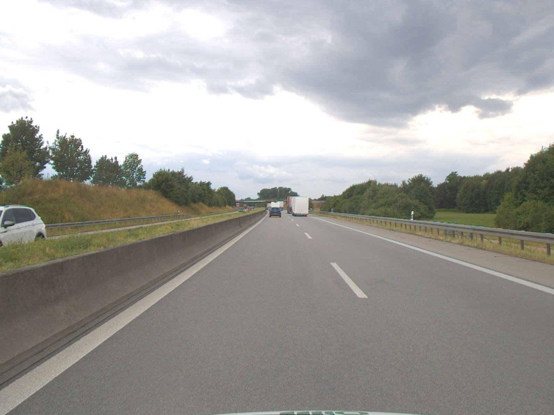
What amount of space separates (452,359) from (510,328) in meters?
1.84

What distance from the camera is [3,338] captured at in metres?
5.42

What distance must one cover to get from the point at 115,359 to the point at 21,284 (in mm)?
1334

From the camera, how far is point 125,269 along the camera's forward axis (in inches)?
387

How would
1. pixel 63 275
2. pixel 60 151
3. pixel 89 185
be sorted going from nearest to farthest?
pixel 63 275 < pixel 60 151 < pixel 89 185

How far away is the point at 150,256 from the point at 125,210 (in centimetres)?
6731

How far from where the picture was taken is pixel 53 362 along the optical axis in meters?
5.46

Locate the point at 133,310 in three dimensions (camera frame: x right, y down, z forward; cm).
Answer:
(-213, 145, 840)

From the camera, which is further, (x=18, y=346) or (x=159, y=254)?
(x=159, y=254)

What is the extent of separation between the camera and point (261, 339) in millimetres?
6606

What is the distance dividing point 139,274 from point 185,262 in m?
4.15

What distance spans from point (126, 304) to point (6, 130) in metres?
61.3

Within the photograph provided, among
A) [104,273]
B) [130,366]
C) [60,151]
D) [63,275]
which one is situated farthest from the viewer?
[60,151]

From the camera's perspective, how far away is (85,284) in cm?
782

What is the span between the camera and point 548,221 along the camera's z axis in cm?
6081

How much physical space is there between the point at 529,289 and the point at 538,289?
0.17 meters

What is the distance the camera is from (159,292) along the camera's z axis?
10033mm

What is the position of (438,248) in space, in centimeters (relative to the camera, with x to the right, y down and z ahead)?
(610, 147, 2092)

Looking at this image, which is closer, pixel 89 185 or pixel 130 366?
pixel 130 366

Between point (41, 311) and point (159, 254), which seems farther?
point (159, 254)

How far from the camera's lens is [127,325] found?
7.31 m

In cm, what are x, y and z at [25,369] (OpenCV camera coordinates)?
(-236, 145, 534)

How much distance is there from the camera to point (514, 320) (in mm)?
7531
